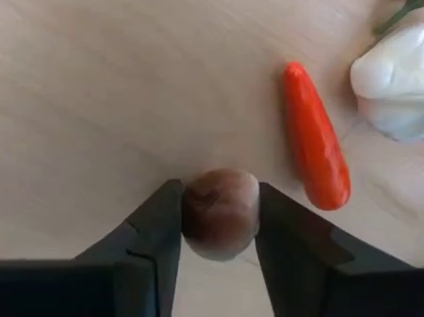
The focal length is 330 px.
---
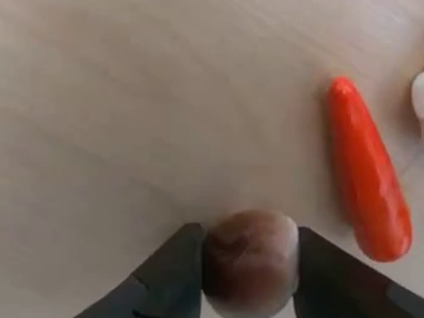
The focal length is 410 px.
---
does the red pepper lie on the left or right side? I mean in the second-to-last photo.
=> right
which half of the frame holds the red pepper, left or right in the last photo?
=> right
